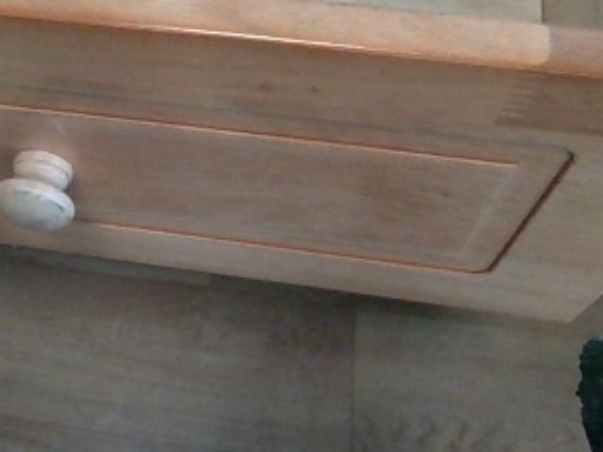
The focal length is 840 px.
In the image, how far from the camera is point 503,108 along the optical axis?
20.3 centimetres

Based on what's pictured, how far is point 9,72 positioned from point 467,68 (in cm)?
11.2

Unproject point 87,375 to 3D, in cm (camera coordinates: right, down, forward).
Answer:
(-14.4, 10.1, 55.3)

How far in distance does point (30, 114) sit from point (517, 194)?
134 mm

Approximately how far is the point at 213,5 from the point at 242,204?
78 mm

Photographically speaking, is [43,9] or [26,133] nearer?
[43,9]

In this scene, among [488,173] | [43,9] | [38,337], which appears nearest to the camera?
[43,9]

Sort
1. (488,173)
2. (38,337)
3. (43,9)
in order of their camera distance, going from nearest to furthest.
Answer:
(43,9)
(488,173)
(38,337)

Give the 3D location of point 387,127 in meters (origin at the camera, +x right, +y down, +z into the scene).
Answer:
(0.021, -0.025, 0.213)

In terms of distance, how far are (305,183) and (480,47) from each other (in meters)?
0.069

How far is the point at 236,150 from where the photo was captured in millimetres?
229

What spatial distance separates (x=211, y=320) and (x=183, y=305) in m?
0.022

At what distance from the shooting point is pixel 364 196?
0.244m

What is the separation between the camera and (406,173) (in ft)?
0.758

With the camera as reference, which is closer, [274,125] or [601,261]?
[274,125]

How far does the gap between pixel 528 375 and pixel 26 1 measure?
1.557ft

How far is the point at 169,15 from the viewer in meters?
0.188

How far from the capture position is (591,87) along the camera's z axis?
195 mm

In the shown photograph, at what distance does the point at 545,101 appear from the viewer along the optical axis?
0.200m

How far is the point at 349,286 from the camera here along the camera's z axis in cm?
30.2

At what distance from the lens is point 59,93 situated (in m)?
0.213

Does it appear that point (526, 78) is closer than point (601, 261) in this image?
Yes

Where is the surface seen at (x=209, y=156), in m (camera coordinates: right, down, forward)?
(-0.026, -0.019, 0.233)
